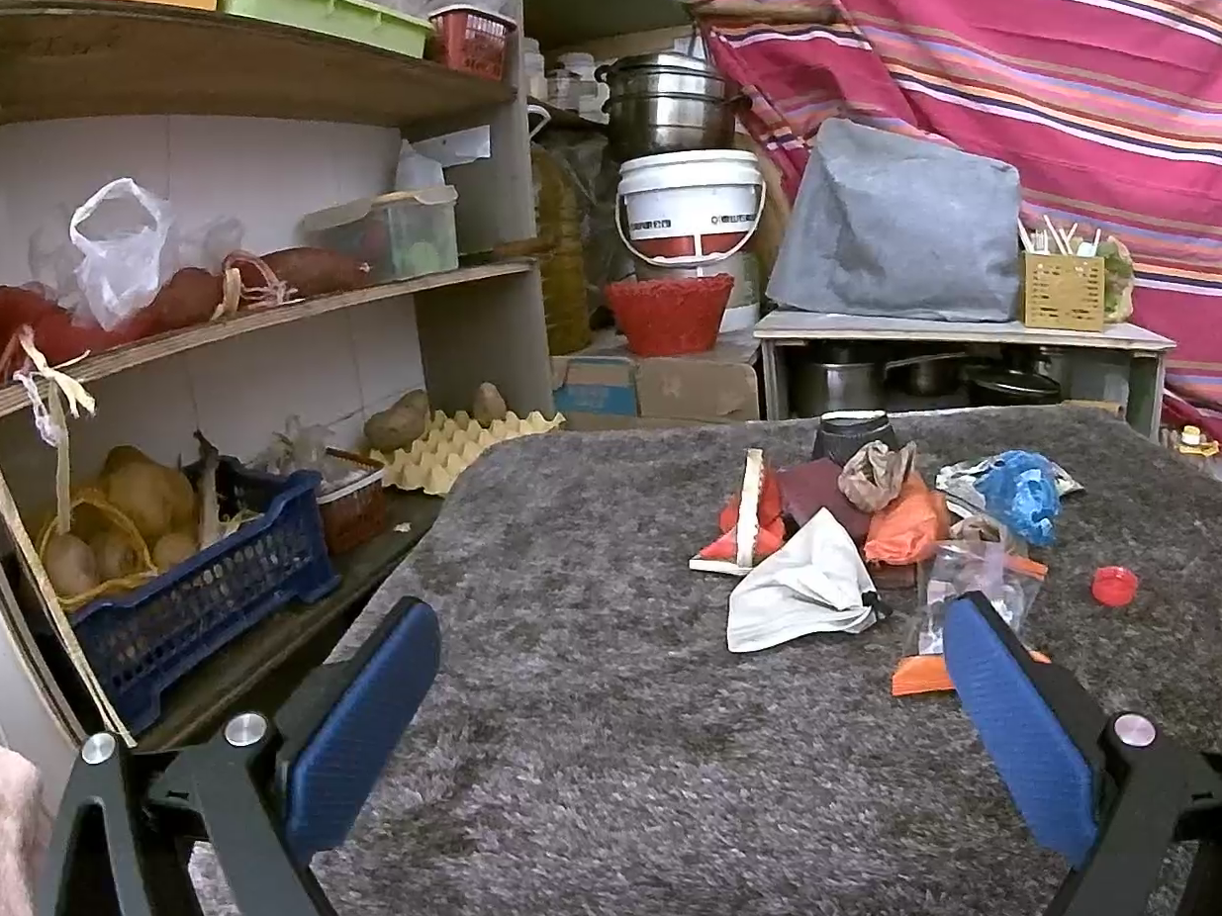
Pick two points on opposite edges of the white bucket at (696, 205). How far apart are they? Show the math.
Actual size ≈ 30.9 cm
Edges: (615, 214), (763, 202)
Size in the image = √((763 - 615)² + (214 - 202)²) = 148 px
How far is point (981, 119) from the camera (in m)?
1.125
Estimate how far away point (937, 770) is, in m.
0.221
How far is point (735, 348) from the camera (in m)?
1.053
